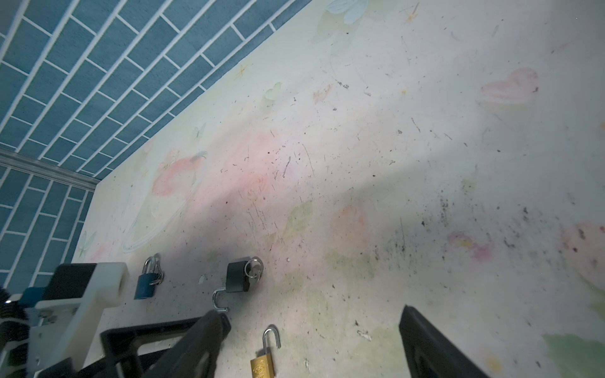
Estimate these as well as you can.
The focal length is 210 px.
the move, not forward, that aims the claw at the small brass padlock @ (261, 364), in centimeters? Tell me briefly.
4 centimetres to the left and 14 centimetres down.
How far apart sideways are the gripper tips and the blue padlock @ (152, 276), and in what direction, in centimeters? Tell me briefly.
Probably 25 centimetres to the left.
Estimate how much forward motion is left before the fingertips come level with the blue padlock @ (152, 276). Answer in centimeters. Tell me briefly.
Roughly 19 centimetres.
how far forward along the approach axis is the small brass padlock @ (261, 364) relative to the finger tips
Answer in centimeters. Tell me briefly.
The small brass padlock @ (261, 364): 5 centimetres.
